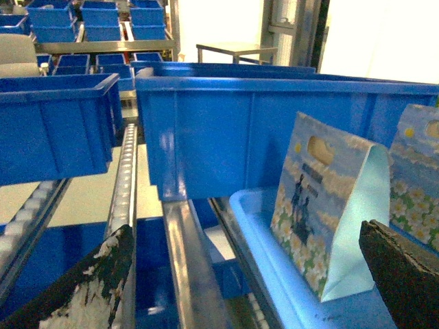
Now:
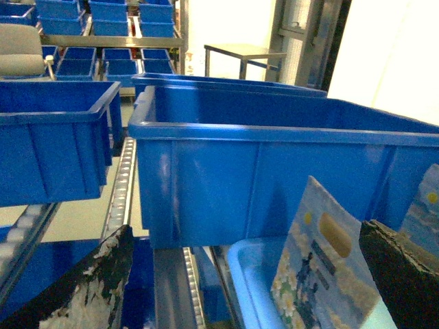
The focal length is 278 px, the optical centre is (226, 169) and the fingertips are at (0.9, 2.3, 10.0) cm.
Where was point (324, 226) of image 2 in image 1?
[312, 147]
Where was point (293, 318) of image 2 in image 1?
[291, 240]
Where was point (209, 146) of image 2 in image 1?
[207, 98]
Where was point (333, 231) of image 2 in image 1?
[319, 148]
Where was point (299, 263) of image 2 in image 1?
[293, 189]
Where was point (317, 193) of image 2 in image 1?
[304, 123]
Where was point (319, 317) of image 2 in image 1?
[312, 224]
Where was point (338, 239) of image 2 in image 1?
[323, 152]
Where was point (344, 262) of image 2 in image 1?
[329, 168]
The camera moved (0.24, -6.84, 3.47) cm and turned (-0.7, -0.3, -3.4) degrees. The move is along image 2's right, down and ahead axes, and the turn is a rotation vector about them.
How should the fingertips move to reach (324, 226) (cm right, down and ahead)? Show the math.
Match in image 1: (312, 147)
Lens distortion: small
Corrected for the turn = (312, 147) rotated by (0.7, 0.3, 3.4) degrees = (315, 149)
Shift in y = 149 - 226 = -77 px
Pixels from centre = 149 - 169 = -20 px
Depth = (focal length × move down - pixels from centre × move ahead) / shift = (278 × (-6.84) - (-20) × 3.47) / (-77) = (-1901.52 - (-69.4)) / (-77) = -1832.12 / (-77) = 23.8 cm
Right of the camera = (x - centre x) × depth / focal length = (324 - 226) × 23.8 / 278 = 8.4 cm
Down from the camera = (y - centre y) × depth / focal length = (226 - 169) × 23.8 / 278 = 4.9 cm
From the fingertips = (right, down, depth) - fingertips = (8.4, 4.9, 23.8) - (0.9, 2.3, 10.0) = (7.5, 2.6, 13.8) cm
Would closing now pinch that exact spot? no
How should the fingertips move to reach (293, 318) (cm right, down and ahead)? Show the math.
Match in image 1: (291, 240)
Lens distortion: small
Corrected for the turn = (291, 240) rotated by (0.7, 0.3, 3.4) degrees = (288, 240)
Shift in y = 240 - 318 = -78 px
Pixels from centre = 240 - 169 = 71 px
Depth = (focal length × move down - pixels from centre × move ahead) / shift = (278 × (-6.84) - 71 × 3.47) / (-78) = (-1901.52 - 246.37) / (-78) = -2147.89 / (-78) = 27.5 cm
Right of the camera ≈ 6.7 cm
Down from the camera ≈ 15.0 cm
From the fingertips = (right, down, depth) - fingertips = (6.7, 15.0, 27.5) - (0.9, 2.3, 10.0) = (5.8, 12.7, 17.5) cm
Would closing now pinch that exact spot? no
